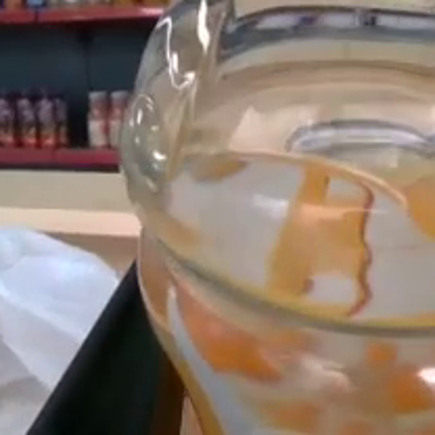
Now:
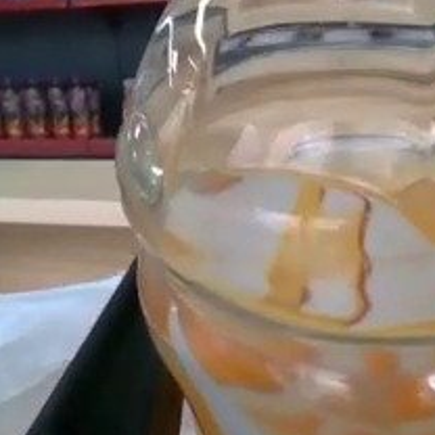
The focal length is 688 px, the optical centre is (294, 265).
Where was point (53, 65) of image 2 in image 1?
[22, 77]
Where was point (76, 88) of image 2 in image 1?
[44, 100]
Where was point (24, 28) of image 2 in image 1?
out of view
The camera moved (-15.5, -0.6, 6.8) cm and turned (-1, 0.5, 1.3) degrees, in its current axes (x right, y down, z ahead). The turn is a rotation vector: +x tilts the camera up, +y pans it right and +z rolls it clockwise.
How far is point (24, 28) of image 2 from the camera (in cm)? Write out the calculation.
In image 1: out of view, so can't triangulate
Depth by eye ≈ 201.9 cm
